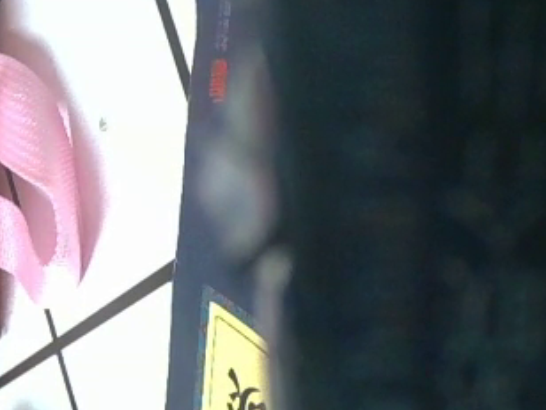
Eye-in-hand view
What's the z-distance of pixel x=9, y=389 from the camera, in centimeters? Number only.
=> 25.2
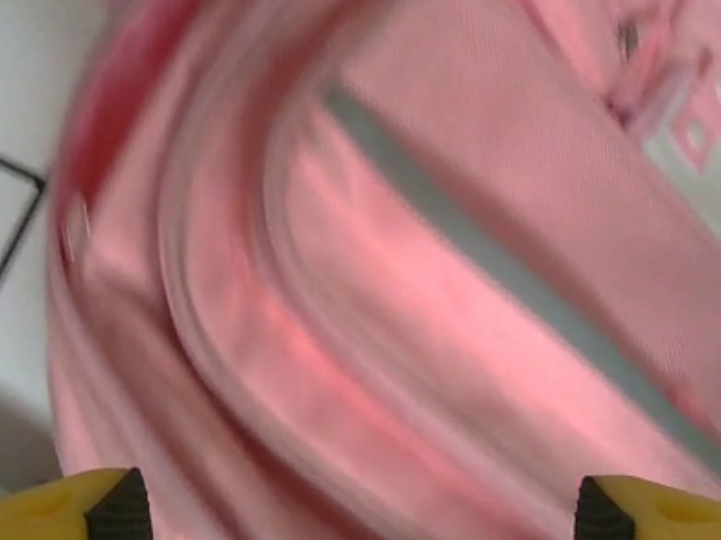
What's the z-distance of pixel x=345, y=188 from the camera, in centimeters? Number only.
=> 20.6
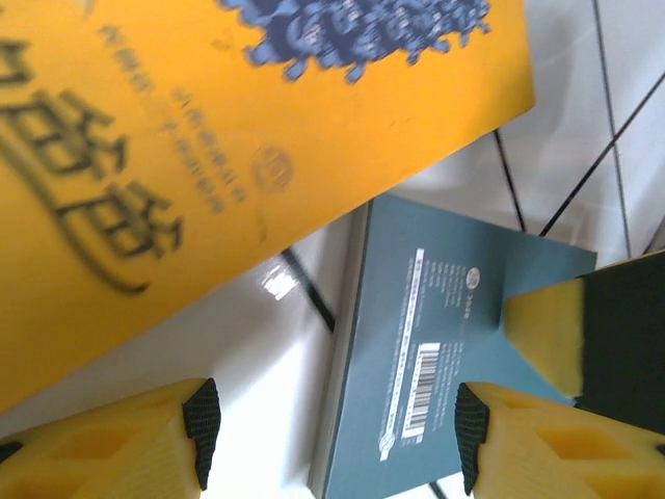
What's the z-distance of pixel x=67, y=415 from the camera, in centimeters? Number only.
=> 8.3
